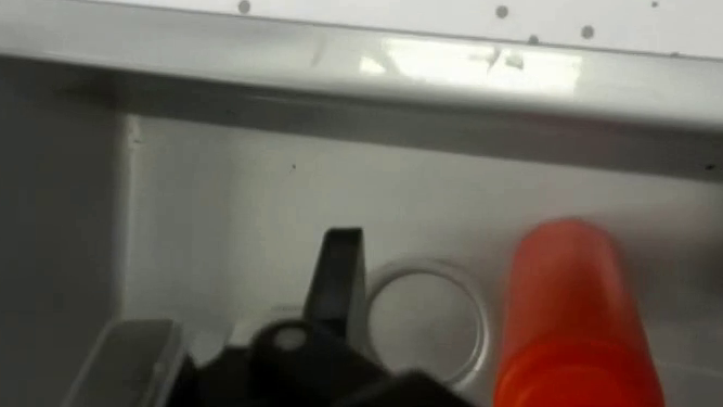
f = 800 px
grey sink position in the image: (214, 41)
